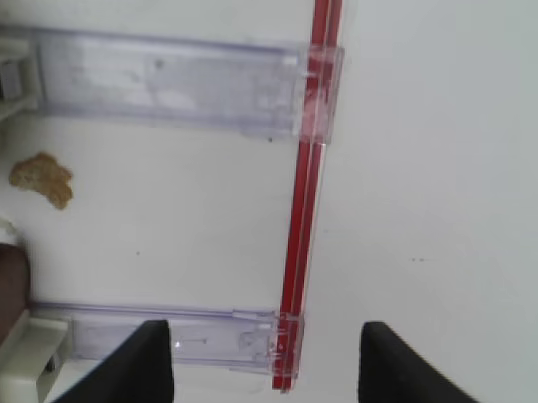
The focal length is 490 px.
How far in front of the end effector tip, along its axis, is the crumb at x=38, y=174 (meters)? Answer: approx. 0.106 meters
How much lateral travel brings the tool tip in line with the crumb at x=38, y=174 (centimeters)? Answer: left by 9.7 centimeters
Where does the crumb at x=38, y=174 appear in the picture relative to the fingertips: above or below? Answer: above
